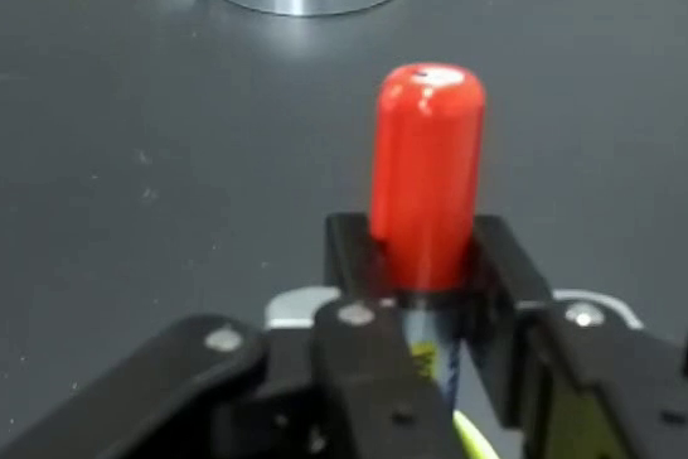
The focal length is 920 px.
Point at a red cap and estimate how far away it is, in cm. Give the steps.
Location: (432, 95)
Edges: (414, 291), (435, 65)
Apparent span = sqrt((435 - 414)^2 + (291 - 65)^2) = 227 px
True span ≈ 4.0 cm
Depth = focal length * true span / apparent span = 920 * 4.0 / 227 = 16.2 cm
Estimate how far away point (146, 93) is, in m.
0.49
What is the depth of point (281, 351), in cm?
12.8
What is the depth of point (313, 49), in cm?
51.8
